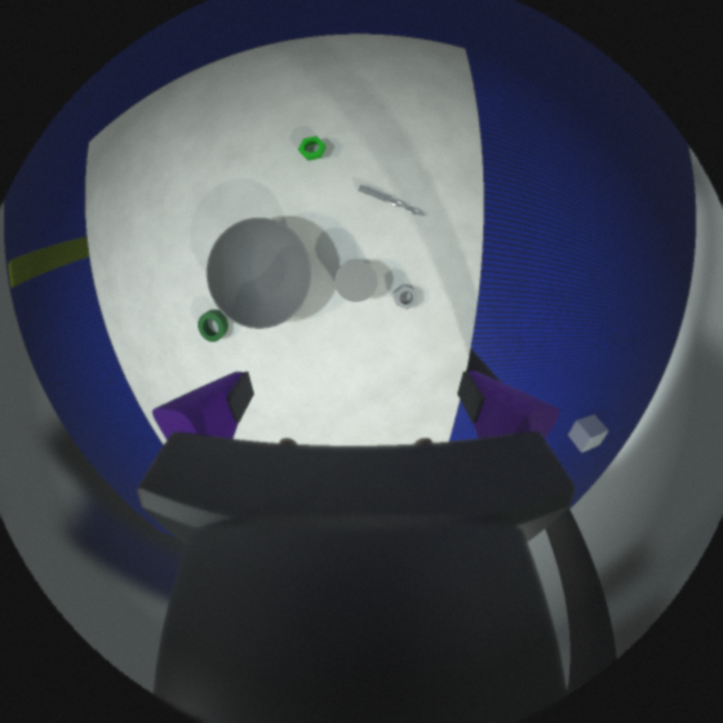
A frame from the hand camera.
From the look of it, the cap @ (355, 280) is 31.5 cm from the camera.
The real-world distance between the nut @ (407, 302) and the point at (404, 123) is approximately 28.3 cm.
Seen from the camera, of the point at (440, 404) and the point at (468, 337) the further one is the point at (440, 404).
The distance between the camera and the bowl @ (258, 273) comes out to 32.6 cm.
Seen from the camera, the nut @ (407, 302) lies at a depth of 35.6 cm.
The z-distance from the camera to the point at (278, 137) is 22.8 cm.
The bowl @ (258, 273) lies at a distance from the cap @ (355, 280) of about 14.8 cm.
